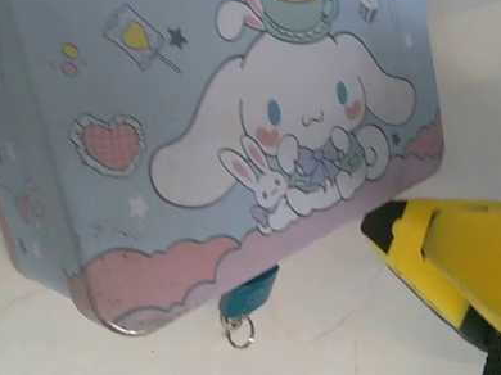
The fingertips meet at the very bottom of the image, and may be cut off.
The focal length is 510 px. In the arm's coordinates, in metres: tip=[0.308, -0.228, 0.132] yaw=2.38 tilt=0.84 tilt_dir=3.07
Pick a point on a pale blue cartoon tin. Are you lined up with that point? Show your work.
Pale blue cartoon tin: at (194, 61)
Going straight down, the gripper lands at: (124, 324)
Error right in the image: about 0.021 m
Error up in the image: about 0.068 m
Image right, in the arm's axes = (cos(yaw), sin(yaw)) = (cos(2.38), sin(2.38)) = (-0.724, 0.690)
Image up, in the arm's axes = (-sin(yaw), cos(yaw)) = (-0.690, -0.724)
Move = error right * image right + error up * image up = 0.021 * (-0.724, 0.690) + 0.068 * (-0.690, -0.724) = (-0.062, -0.035) m
Goal = tip + move = (0.308, -0.228) + (-0.062, -0.035) = (0.246, -0.263) m
Distance to move = sqrt((-0.062)^2 + (-0.035)^2) = 0.071 m
Lined up (within 0.02 m)? 0.071 >= 0.02, so no
